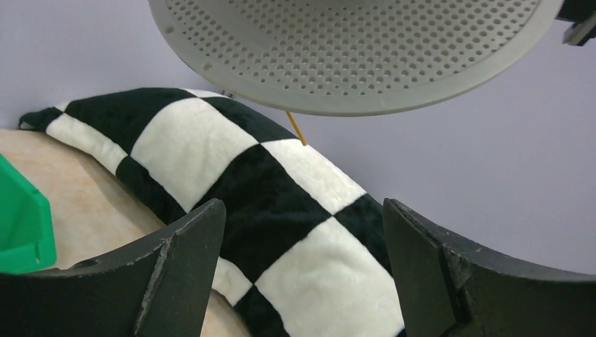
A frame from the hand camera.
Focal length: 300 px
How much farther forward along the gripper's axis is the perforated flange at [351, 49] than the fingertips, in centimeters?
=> 3.6 cm
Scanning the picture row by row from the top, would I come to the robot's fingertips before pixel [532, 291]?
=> Yes
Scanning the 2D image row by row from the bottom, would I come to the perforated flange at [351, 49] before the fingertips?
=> No
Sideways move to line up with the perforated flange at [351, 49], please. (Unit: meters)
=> Right by 0.020 m
